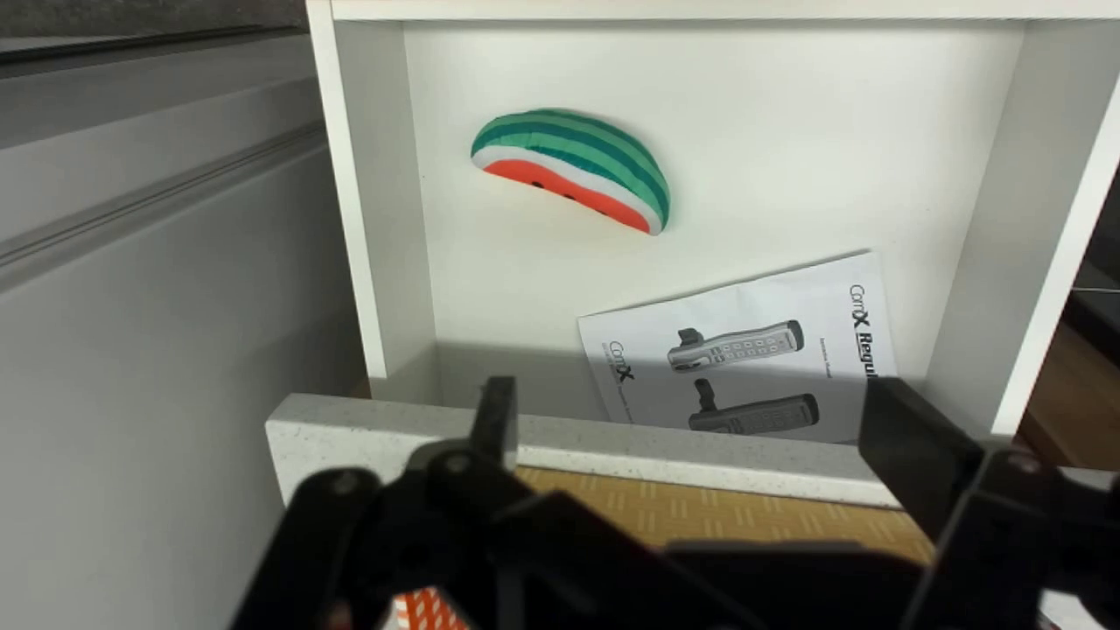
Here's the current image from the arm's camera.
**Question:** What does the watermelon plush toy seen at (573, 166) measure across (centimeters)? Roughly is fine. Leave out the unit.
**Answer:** 5

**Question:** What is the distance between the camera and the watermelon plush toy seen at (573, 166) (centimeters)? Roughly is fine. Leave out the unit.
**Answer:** 40

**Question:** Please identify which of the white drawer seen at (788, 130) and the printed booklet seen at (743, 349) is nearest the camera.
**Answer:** white drawer

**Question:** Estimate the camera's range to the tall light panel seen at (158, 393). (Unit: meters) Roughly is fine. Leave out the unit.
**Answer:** 0.40

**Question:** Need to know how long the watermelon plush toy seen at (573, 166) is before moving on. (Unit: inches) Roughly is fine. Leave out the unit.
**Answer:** 5

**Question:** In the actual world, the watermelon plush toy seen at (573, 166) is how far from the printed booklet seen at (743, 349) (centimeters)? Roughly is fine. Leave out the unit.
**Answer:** 18

